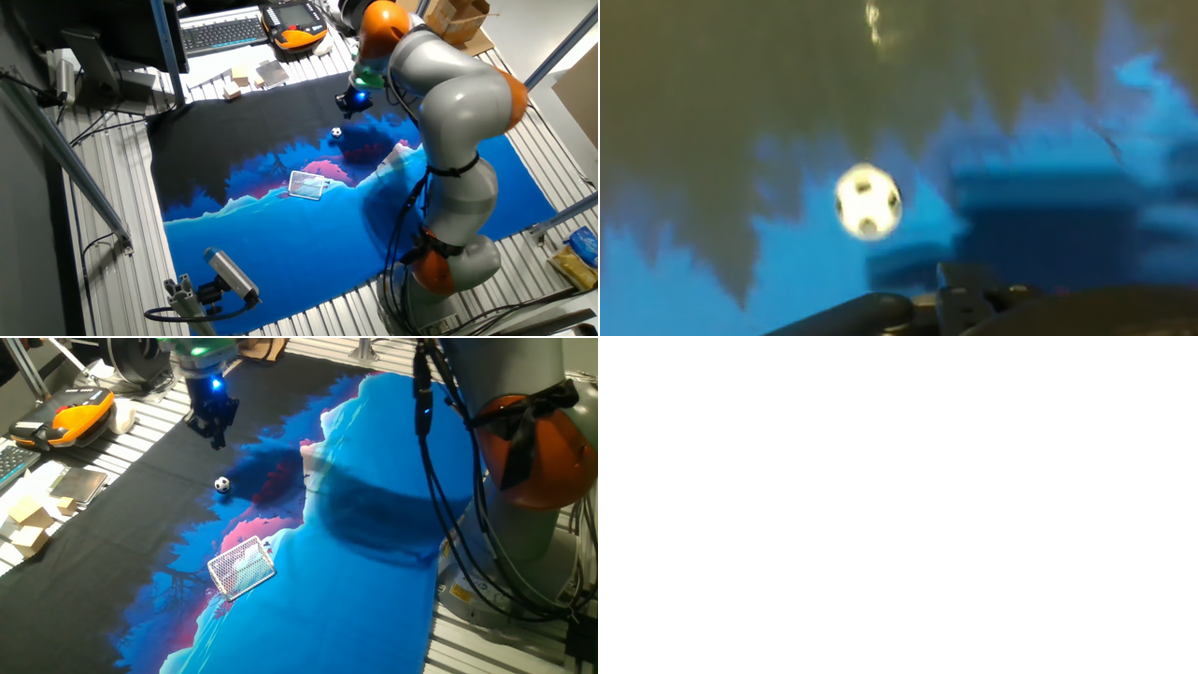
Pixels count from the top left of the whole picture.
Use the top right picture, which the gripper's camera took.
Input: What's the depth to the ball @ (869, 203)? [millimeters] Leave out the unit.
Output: 355
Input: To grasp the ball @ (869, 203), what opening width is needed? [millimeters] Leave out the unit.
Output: 35
